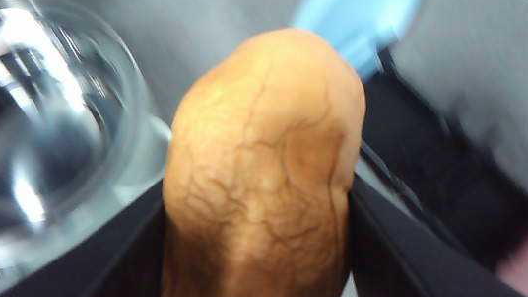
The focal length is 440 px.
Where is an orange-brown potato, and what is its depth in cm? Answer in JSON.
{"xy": [263, 179], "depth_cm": 9.7}
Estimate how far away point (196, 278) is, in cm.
9.7
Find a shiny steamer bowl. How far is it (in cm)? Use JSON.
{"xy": [22, 133], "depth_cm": 46.3}
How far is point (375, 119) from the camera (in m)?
0.533
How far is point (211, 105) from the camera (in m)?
0.105
